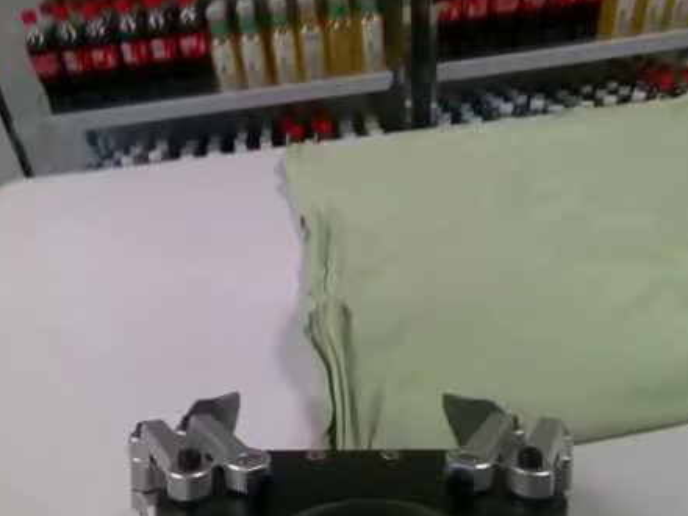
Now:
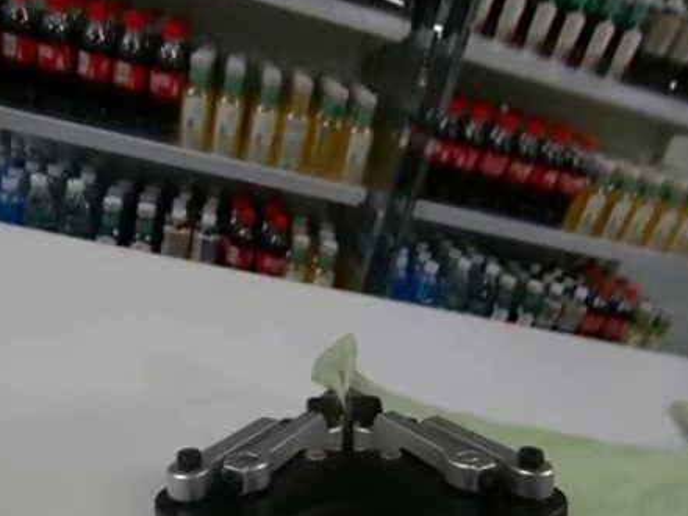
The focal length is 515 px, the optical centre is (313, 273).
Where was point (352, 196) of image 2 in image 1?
[381, 81]
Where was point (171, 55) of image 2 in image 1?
[189, 18]
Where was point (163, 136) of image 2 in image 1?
[207, 89]
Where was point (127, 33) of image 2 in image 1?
[151, 13]
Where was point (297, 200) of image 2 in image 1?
[339, 105]
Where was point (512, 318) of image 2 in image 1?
hidden
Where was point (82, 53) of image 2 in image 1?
[123, 45]
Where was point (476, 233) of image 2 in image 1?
[518, 76]
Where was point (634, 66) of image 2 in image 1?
out of view
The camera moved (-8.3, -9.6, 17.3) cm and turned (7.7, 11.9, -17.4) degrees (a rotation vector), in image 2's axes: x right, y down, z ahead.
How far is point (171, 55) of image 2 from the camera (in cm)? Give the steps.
In image 1: (189, 18)
Lens distortion: small
Corrected for the turn = (189, 18) rotated by (-7.7, -11.9, 17.4) degrees = (156, 46)
Disparity in x = 156 - 171 = -15 px
Pixels from centre = 156 - 313 = -157 px
Depth = (focal length · move right - pixels from centre · move ahead) / disparity = (515 · (-8.3) - (-157) · 17.3) / (-15) = (-4274.5 - (-2716.1)) / (-15) = -1558.4 / (-15) = 103.9 cm
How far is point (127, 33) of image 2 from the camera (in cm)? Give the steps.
In image 1: (151, 13)
Lens distortion: small
Corrected for the turn = (151, 13) rotated by (-7.7, -11.9, 17.4) degrees = (119, 27)
Disparity in x = 119 - 127 = -8 px, too small to triangulate
Depth ≈ 102.1 cm
